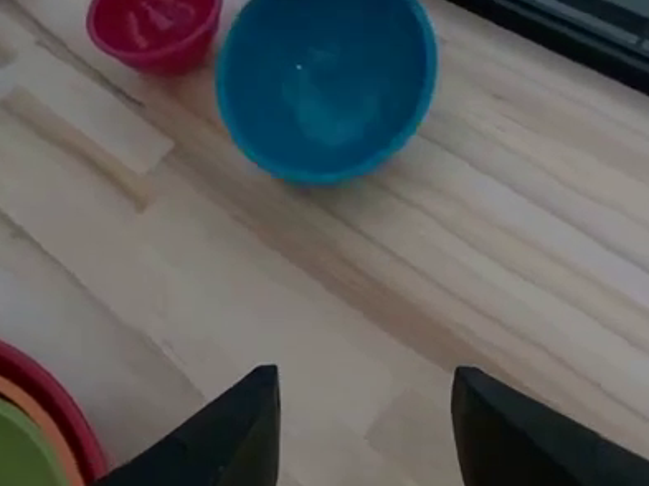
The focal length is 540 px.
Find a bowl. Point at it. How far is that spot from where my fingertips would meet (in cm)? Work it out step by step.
Where the fingertips would meet: at (368, 382), depth ≈ 10.9 cm
Bowl: at (327, 81), depth ≈ 42.8 cm
Ahead = object depth − fingertip depth = 42.8 − 10.9 = 31.9 cm
Right of the fingertips ≈ -0.1 cm
Down from the fingertips ≈ -18.5 cm
Distance = √(ahead² + right² + down²) = √(31.9² + (-0.1)² + (-18.5)²) = 36.9 cm
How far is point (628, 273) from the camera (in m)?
0.363
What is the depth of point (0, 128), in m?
0.485
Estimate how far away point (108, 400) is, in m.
0.377
